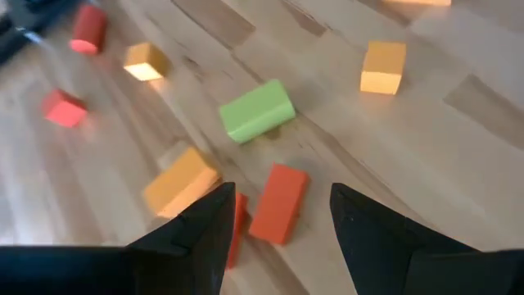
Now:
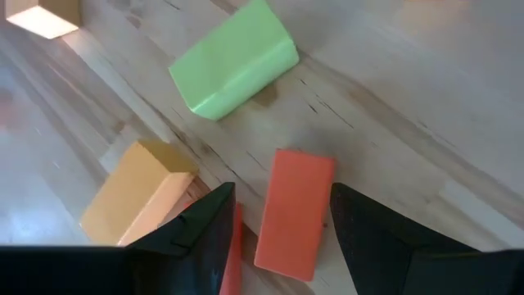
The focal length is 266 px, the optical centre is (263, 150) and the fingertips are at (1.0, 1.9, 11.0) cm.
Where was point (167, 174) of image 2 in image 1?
[200, 174]
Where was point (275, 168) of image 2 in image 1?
[270, 176]
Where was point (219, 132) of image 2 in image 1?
[240, 152]
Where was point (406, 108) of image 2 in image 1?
[355, 152]
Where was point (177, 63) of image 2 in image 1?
[225, 107]
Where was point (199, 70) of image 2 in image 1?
[237, 112]
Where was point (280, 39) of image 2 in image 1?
[285, 102]
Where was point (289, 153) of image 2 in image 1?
[281, 168]
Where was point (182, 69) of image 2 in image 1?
[227, 110]
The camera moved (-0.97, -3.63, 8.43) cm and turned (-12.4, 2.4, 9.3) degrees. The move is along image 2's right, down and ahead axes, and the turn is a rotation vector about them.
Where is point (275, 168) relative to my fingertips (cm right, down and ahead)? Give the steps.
Same point in image 1: (270, 176)
Lens distortion: small
With the camera's turn undone = (270, 176) rotated by (12.4, -2.4, -9.3) degrees = (258, 118)
Parallax in y = 118 - 168 = -50 px
Pixels from centre = 118 - 150 = -32 px
Depth = (focal length * move down - pixels from centre * move ahead) / parallax = (266 * (-3.63) - (-32) * 8.43) / (-50) = (-965.58 - (-269.76)) / (-50) = -695.82 / (-50) = 13.9 cm
Right of the camera = (x - centre x) * depth / focal length = (275 - 263) * 13.9 / 266 = 0.6 cm
Down from the camera = (y - centre y) * depth / focal length = (168 - 150) * 13.9 / 266 = 0.9 cm
Offset = (right, down, depth) - fingertips = (0.6, 0.9, 13.9) - (1.0, 1.9, 11.0) = (-0.4, -1.0, 2.9) cm
Is that point where the fingertips would close? no
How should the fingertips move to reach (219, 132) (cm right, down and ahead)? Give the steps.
Same point in image 1: (240, 152)
Lens distortion: small
With the camera's turn undone = (240, 152) rotated by (12.4, -2.4, -9.3) degrees = (224, 98)
Parallax in y = 98 - 132 = -34 px
Pixels from centre = 98 - 150 = -52 px
Depth = (focal length * move down - pixels from centre * move ahead) / parallax = (266 * (-3.63) - (-52) * 8.43) / (-34) = (-965.58 - (-438.36)) / (-34) = -527.22 / (-34) = 15.5 cm
Right of the camera = (x - centre x) * depth / focal length = (219 - 263) * 15.5 / 266 = -2.6 cm
Down from the camera = (y - centre y) * depth / focal length = (132 - 150) * 15.5 / 266 = -1.0 cm
Offset = (right, down, depth) - fingertips = (-2.6, -1.0, 15.5) - (1.0, 1.9, 11.0) = (-3.6, -2.9, 4.5) cm
Is that point where the fingertips would close? no
